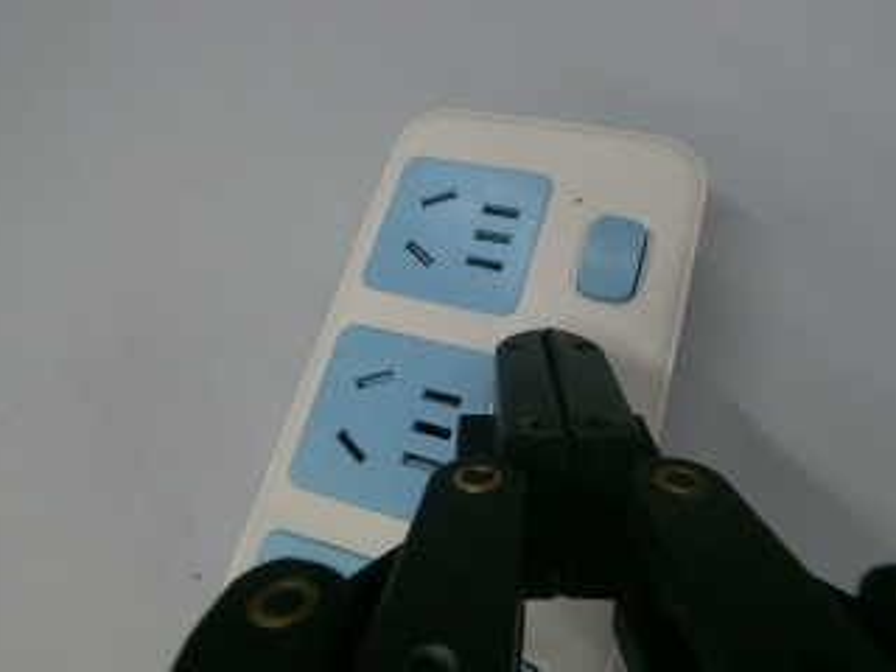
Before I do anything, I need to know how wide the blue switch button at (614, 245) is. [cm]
1.1
